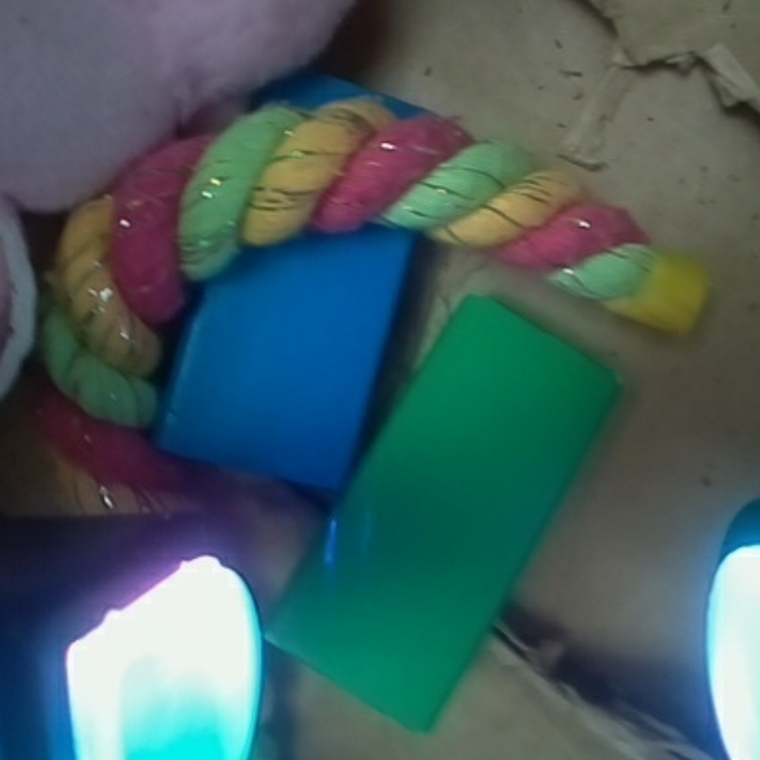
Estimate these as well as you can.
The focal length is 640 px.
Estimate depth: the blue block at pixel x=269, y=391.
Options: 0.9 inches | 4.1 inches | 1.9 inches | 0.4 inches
4.1 inches
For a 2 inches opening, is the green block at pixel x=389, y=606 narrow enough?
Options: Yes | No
Yes
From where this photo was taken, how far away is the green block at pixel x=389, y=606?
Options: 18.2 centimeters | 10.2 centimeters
10.2 centimeters
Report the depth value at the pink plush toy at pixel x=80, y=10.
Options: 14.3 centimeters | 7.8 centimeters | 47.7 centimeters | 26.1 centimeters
7.8 centimeters
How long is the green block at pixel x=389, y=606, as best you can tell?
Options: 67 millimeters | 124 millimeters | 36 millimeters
67 millimeters
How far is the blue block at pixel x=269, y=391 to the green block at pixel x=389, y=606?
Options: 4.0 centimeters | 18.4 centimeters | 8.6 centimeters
4.0 centimeters
